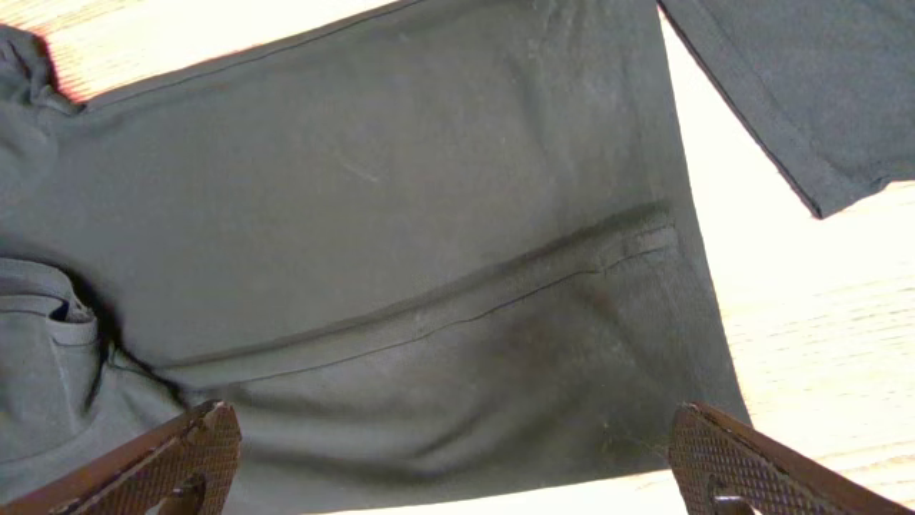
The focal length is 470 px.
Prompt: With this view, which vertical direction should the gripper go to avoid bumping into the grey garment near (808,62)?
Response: Down

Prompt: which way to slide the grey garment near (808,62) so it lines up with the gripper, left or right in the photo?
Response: Left

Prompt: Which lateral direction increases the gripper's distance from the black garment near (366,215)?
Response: Right

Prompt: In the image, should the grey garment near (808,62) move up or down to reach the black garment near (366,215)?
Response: Down

